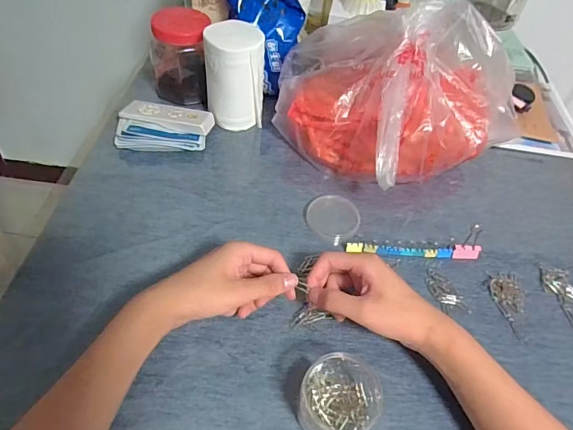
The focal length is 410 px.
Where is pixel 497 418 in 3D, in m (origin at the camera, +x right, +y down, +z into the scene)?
(0.178, 0.171, 0.343)

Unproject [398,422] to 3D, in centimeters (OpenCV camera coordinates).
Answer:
(10.5, 19.4, 38.2)

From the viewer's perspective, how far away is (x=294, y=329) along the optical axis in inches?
17.01

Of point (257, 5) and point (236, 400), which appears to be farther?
point (257, 5)

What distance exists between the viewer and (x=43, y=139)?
1582mm

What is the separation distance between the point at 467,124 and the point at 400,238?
0.194 metres

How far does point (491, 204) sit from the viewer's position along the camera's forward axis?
0.584 m

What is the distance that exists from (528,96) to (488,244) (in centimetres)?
34.5

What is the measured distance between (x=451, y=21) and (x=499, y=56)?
83 millimetres

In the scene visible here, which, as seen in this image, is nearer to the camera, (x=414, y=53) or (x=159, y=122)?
(x=414, y=53)

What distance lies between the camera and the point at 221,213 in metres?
0.526

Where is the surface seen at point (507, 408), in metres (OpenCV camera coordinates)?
(0.185, 0.162, 0.341)

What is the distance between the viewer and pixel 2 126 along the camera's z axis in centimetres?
144.1

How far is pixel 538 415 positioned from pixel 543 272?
22.8 cm

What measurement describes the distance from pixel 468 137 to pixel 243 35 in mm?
344

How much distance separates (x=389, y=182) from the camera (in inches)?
19.49

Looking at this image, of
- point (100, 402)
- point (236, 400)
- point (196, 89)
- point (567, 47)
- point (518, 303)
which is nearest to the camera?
point (100, 402)

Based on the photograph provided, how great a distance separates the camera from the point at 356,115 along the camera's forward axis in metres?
0.544

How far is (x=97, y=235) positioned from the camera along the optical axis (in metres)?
0.489

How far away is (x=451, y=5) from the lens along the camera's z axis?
514 mm

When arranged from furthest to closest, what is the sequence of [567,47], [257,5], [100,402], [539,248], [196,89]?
[567,47] → [196,89] → [257,5] → [539,248] → [100,402]

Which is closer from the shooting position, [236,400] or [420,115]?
[236,400]

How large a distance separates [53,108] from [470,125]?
1.587 meters
